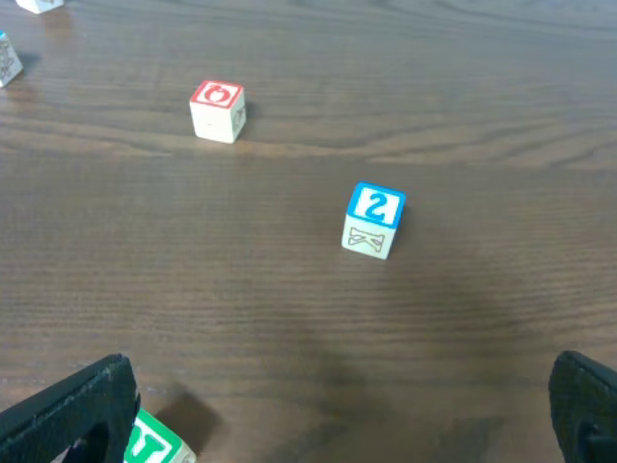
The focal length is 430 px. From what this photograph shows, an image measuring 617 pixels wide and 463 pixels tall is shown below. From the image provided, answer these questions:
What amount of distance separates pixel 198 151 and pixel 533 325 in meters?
0.246

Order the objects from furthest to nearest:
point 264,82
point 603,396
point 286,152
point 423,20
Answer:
point 423,20, point 264,82, point 286,152, point 603,396

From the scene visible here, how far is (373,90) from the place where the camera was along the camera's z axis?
368mm

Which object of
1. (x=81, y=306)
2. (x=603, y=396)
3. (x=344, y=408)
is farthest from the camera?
(x=81, y=306)

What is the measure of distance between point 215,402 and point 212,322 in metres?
0.042

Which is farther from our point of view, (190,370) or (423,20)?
(423,20)

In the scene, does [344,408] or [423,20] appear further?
[423,20]

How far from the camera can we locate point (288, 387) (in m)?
0.210

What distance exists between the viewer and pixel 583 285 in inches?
9.85

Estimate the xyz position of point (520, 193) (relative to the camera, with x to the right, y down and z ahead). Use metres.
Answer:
(0.152, -0.028, 0.298)

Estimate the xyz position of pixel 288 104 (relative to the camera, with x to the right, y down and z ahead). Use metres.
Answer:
(-0.016, -0.103, 0.349)

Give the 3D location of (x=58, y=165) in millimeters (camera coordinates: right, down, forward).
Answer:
(-167, -44, 297)

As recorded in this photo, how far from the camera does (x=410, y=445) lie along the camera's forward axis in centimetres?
19.4

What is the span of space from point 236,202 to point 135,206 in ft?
0.207

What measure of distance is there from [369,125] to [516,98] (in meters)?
0.146

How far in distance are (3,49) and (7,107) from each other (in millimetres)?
50

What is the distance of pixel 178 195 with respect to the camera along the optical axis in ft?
0.932

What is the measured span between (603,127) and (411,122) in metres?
0.170

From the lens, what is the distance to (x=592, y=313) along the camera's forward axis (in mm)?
239

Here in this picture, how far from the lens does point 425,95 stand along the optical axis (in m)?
0.366

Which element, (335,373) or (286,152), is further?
(286,152)

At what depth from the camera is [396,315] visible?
9.24 inches

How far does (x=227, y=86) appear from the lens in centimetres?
31.1
